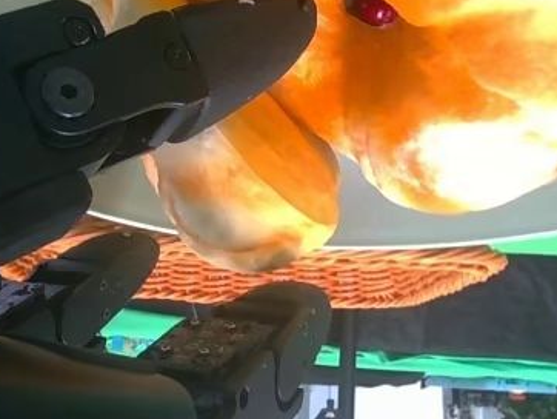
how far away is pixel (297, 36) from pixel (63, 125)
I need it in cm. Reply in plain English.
Measured in 3D, the distance from pixel (63, 125) to pixel (297, 36) is 4.9 cm.
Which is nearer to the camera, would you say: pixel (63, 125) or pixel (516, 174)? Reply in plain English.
Out of pixel (63, 125) and pixel (516, 174), closest to the camera is pixel (63, 125).
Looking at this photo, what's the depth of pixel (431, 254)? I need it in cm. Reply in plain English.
Pixel (431, 254) is at a depth of 29.0 cm.
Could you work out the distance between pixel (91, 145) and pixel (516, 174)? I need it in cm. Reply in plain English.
The distance of pixel (91, 145) from pixel (516, 174) is about 8.0 cm.
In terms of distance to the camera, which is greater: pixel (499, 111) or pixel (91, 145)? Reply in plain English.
Ranking pixel (499, 111) and pixel (91, 145) by depth, the farther comes out as pixel (499, 111).
